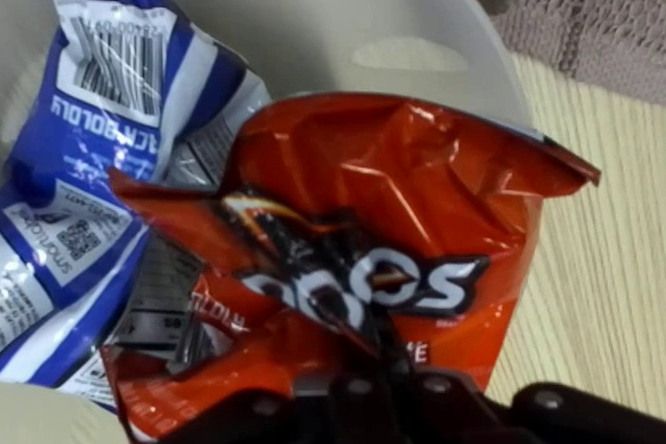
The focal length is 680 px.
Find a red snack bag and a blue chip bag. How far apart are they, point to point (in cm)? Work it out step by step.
Red snack bag: pixel (361, 232), depth ≈ 14.8 cm
Blue chip bag: pixel (3, 297), depth ≈ 19.8 cm
Gap in the image plane ≈ 9.7 cm
Depth gap = 19.8 − 14.8 = 5.0 cm
Distance = √(gap in the image plane² + depth gap²) = √(9.7² + 5.0²) = 10.9 cm
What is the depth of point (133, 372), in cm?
18.6
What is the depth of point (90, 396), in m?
0.209
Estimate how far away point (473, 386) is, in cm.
12.6
